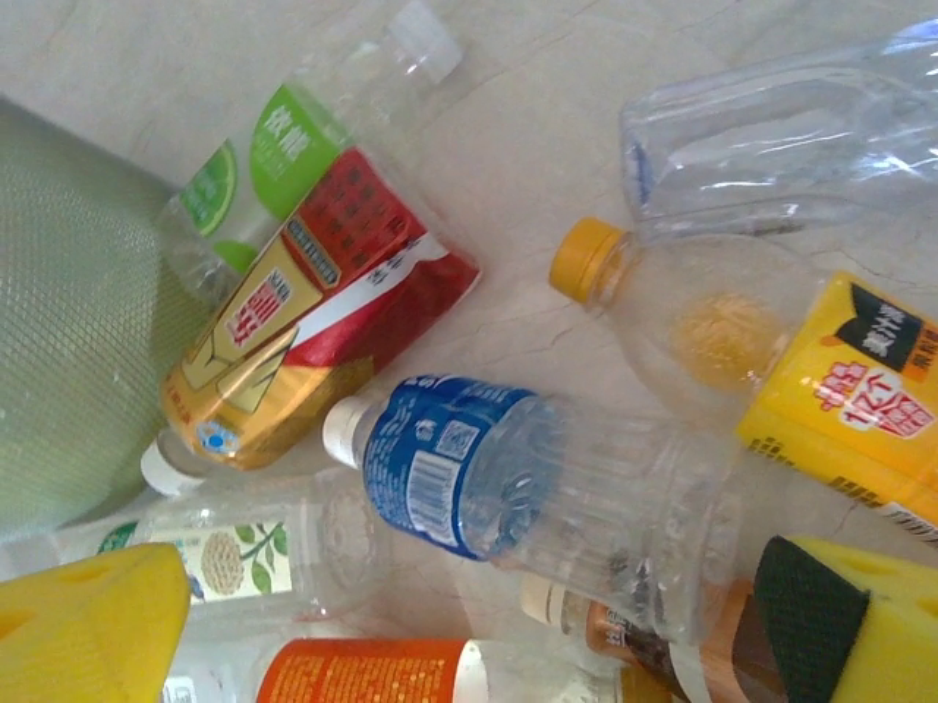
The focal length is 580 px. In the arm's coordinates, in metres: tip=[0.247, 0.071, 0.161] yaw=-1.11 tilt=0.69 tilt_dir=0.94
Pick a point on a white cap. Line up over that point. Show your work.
White cap: at (343, 418)
Going straight down, the gripper lands at: (570, 510)
Offset right in the picture ≈ -0.099 m
Offset up in the picture ≈ 0.030 m
Picture right, in the arm's axes = (cos(yaw), sin(yaw)) = (cos(-1.11), sin(-1.11)) = (0.445, -0.896)
Picture up, in the arm's axes = (-sin(yaw), cos(yaw)) = (0.896, 0.445)
Move = offset right × picture right + offset up × picture up = -0.099 × (0.445, -0.896) + 0.030 × (0.896, 0.445) = (-0.017, 0.102) m
Target = tip + move = (0.247, 0.071) + (-0.017, 0.102) = (0.230, 0.173) m
Length of the move = √((-0.017)² + 0.102²) = 0.103 m
Lined up to begin with (within 0.02 m)? 0.103 ≥ 0.02, so no
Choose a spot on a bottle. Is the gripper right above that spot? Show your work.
Bottle: at (604, 501)
Going straight down, the gripper lands at: (570, 510)
Offset right in the picture ≈ 0.010 m
Offset up in the picture ≈ 0.003 m
Picture right, in the arm's axes = (cos(yaw), sin(yaw)) = (cos(-1.11), sin(-1.11)) = (0.445, -0.896)
Picture up, in the arm's axes = (-sin(yaw), cos(yaw)) = (0.896, 0.445)
Move = offset right × picture right + offset up × picture up = 0.010 × (0.445, -0.896) + 0.003 × (0.896, 0.445) = (0.007, -0.008) m
Target = tip + move = (0.247, 0.071) + (0.007, -0.008) = (0.254, 0.063) m
Length of the move = √(0.007² + (-0.008)²) = 0.011 m
Lined up (within 0.02 m)? 0.011 < 0.02, so yes
